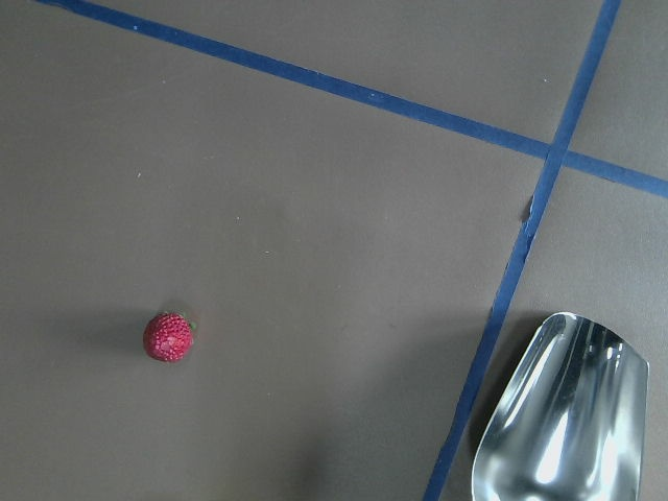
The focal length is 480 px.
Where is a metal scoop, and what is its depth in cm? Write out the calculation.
Pixel: (565, 433)
Opposite edges: (498, 405), (644, 414)
Size in pixels = sqrt((644 - 498)**2 + (414 - 405)**2) = 146 px
Physical size ~ 8.7 cm
Distance = focal length * physical size / size in pixels = 480 * 8.7 / 146 = 28.6 cm
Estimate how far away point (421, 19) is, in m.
0.305
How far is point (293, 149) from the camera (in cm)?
31.7
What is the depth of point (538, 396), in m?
0.297
